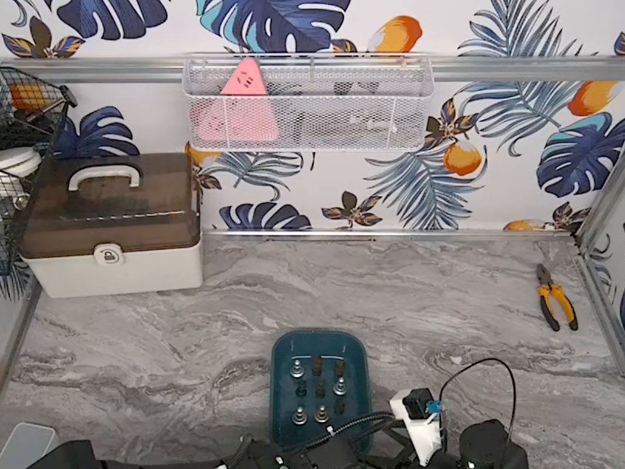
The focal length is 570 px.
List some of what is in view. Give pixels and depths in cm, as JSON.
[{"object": "orange black pliers", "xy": [549, 292], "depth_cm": 113.2}, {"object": "white storage case brown lid", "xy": [107, 223], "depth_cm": 104.1}, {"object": "pink triangle card", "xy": [244, 101], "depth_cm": 94.2}]
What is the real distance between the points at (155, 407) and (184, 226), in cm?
32.4
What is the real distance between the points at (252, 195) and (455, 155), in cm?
41.9
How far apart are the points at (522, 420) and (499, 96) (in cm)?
57.4
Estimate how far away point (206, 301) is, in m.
1.14
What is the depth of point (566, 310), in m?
1.10
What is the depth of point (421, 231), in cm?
128.0
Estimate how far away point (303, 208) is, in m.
1.24
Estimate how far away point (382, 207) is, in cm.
122.4
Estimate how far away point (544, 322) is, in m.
1.10
